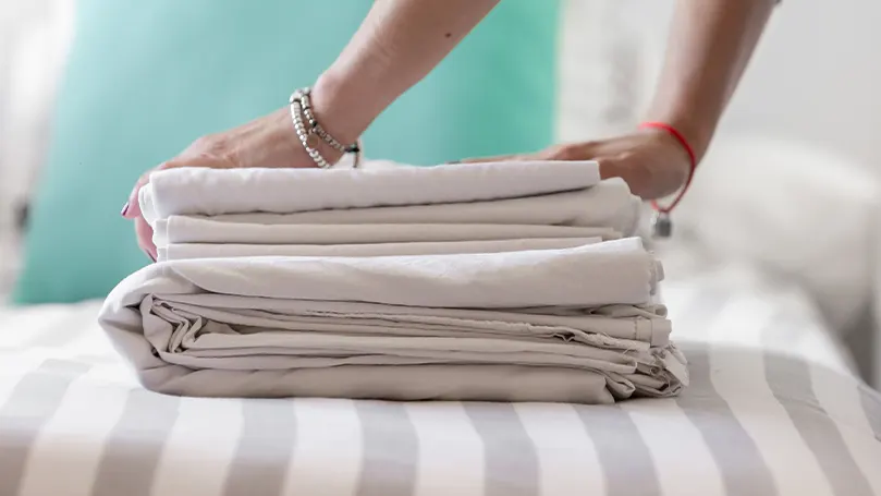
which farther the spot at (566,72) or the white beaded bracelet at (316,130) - The spot at (566,72)
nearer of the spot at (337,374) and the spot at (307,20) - The spot at (337,374)
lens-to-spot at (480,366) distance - 779 millimetres
